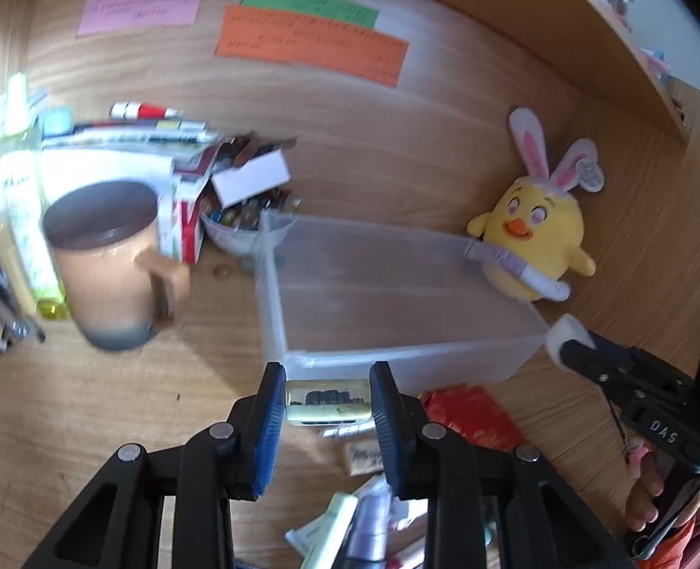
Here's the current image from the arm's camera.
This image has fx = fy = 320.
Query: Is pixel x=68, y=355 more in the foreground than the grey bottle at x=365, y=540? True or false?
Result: false
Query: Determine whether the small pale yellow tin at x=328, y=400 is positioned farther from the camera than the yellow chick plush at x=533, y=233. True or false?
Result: false
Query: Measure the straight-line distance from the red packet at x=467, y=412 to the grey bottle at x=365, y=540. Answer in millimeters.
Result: 120 mm
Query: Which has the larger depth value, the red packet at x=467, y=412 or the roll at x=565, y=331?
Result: the red packet
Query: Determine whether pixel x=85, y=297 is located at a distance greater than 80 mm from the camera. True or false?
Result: true
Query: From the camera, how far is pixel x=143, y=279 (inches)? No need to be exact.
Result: 7 in
